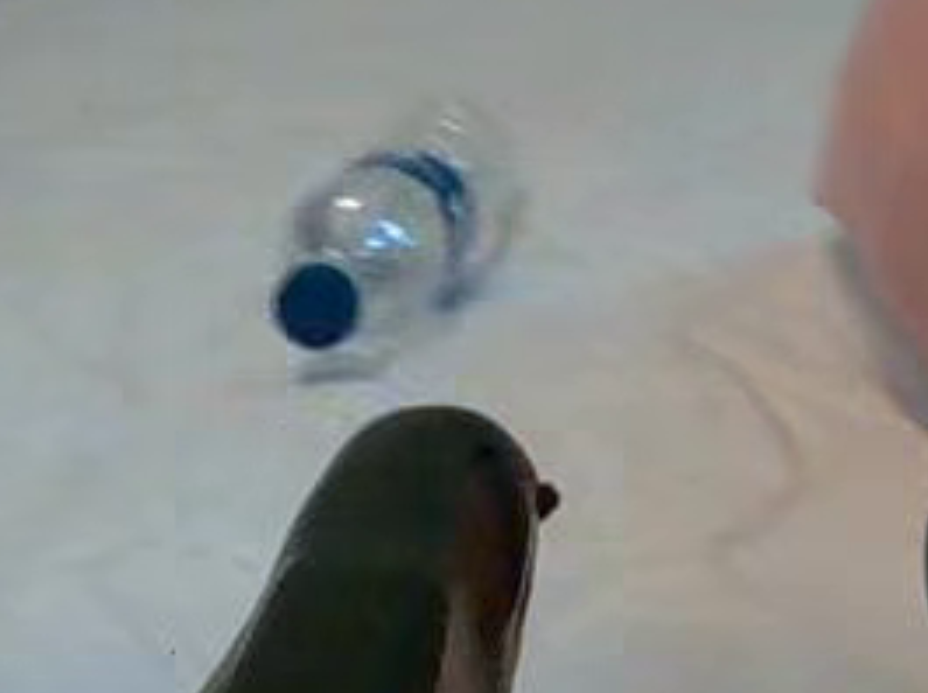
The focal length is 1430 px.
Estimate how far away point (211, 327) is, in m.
0.569
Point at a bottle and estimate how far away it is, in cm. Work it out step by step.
Pixel: (400, 232)
Edge pixels: (343, 169), (447, 305)
Size in the image = √((447 - 343)² + (305 - 169)²) = 171 px
Actual size ≈ 6.8 cm
Depth = focal length × actual size / size in the image = 1430 × 6.8 / 171 = 56.9 cm
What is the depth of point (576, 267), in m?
0.586
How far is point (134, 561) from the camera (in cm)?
43.5
